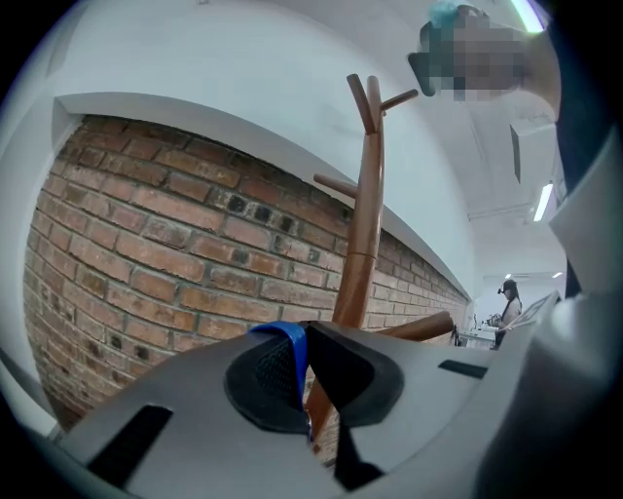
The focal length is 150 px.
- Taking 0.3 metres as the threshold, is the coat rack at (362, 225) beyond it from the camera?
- no
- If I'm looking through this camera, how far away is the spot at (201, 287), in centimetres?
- 27.3 centimetres
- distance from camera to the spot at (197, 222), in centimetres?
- 27.7 centimetres
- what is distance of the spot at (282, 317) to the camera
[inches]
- 14.1 inches
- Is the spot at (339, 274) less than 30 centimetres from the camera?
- no
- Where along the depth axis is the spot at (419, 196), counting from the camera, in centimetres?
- 50.6 centimetres
